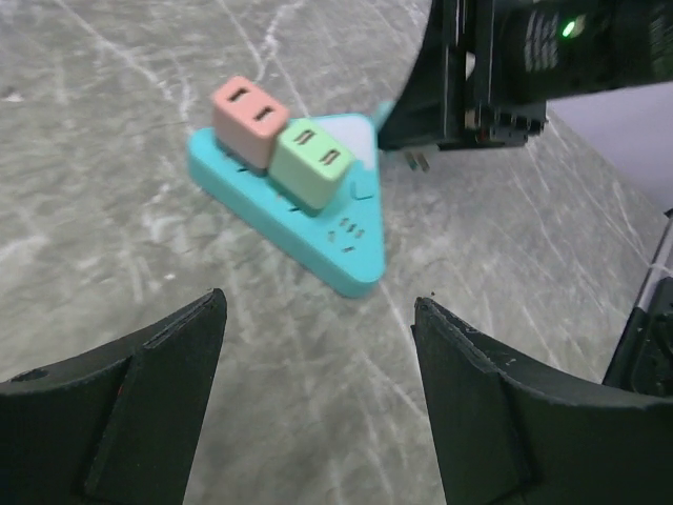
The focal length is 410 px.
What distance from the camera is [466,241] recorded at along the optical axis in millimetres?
360

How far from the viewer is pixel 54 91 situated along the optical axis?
275 mm

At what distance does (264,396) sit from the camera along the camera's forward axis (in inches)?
8.83

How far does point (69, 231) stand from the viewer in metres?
0.230

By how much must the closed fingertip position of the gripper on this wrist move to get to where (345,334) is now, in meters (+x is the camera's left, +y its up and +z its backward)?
(-0.013, -0.033, -0.115)

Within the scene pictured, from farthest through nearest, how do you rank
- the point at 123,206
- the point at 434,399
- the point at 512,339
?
the point at 512,339 > the point at 123,206 > the point at 434,399

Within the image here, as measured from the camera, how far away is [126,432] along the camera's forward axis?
0.081m

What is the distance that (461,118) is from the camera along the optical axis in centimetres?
25.0

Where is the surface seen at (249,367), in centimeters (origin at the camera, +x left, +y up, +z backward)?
(4.8, -6.3, -22.9)

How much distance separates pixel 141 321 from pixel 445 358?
0.173 metres

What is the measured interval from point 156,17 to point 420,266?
0.314 meters

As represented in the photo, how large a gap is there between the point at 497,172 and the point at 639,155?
28.7 centimetres

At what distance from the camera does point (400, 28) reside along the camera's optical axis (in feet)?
1.766

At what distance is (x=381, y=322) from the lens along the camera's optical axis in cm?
28.0

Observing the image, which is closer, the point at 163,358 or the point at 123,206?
the point at 163,358

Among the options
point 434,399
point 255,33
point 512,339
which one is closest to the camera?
point 434,399

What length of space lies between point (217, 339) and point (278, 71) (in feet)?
1.038

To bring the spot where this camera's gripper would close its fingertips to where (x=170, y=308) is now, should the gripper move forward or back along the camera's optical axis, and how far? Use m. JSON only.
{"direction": "forward", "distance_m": 0.080}

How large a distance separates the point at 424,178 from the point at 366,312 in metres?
0.165

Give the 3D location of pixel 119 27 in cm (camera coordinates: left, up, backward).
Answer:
(17.6, 18.6, -33.2)

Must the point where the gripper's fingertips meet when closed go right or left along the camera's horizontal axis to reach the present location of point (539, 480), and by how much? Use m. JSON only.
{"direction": "right", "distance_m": 0.038}

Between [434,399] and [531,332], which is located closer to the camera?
[434,399]

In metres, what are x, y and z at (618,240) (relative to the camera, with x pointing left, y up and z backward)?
(-0.327, 0.017, -0.470)

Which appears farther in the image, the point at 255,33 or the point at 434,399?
the point at 255,33

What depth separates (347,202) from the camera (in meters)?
0.273

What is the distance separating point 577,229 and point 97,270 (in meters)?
0.454

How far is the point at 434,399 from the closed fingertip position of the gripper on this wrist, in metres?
0.052
